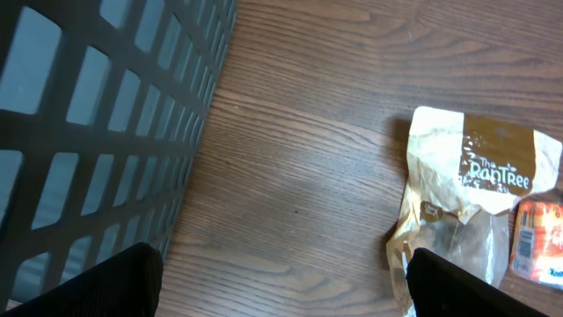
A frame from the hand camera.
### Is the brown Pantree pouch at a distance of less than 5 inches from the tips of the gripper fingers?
no

